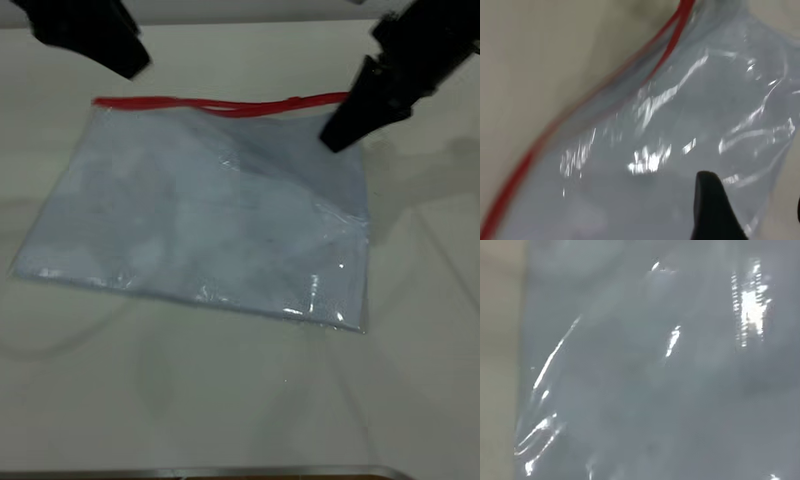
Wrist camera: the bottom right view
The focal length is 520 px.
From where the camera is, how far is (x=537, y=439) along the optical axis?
9.27 inches

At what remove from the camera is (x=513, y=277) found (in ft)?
0.969

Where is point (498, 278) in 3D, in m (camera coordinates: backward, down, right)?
(-0.299, -0.046, -0.080)

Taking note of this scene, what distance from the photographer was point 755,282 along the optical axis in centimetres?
21.8

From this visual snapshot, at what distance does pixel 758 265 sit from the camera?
0.221 meters

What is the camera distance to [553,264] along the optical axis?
0.288 meters

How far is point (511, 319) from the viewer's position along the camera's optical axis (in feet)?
0.940

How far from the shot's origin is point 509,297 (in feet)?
0.957

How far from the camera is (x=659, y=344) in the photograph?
22.9cm

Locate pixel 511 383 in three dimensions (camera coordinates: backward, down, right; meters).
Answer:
(-0.273, 0.012, -0.068)

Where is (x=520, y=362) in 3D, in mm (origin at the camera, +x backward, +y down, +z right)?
(-276, 2, -63)

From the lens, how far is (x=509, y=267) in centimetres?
29.8
